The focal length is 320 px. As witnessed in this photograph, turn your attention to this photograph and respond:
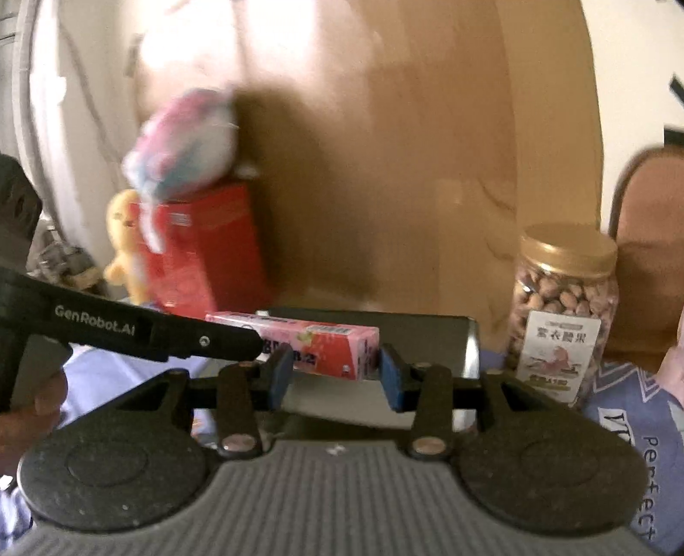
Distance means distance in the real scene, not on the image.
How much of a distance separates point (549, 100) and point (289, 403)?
0.318 meters

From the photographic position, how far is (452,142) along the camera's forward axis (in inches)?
10.72

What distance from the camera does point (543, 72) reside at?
0.636 feet

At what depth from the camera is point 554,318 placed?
7.92 inches

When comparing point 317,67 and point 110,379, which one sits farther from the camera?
point 110,379

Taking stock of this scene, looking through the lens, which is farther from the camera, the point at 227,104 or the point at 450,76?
the point at 227,104

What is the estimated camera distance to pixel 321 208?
1.275 feet

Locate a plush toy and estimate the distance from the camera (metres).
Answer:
(187, 144), 0.307 metres

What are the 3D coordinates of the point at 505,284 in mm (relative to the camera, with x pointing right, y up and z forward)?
(177, -7, 314)

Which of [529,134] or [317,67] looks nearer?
[529,134]

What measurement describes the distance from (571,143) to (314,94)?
27.2cm

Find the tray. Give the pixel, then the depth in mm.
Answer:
[428, 338], 245 mm

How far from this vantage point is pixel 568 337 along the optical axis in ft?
0.648

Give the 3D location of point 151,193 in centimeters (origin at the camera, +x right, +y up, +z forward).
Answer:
(-22.0, 9.8, 31.6)

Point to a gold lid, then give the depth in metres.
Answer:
[569,251], 0.191 metres

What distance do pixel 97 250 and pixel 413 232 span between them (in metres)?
0.700

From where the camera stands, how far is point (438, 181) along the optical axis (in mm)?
300

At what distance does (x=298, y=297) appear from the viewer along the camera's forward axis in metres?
0.467

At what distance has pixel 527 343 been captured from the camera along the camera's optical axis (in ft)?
0.722

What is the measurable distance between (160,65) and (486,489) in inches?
25.76
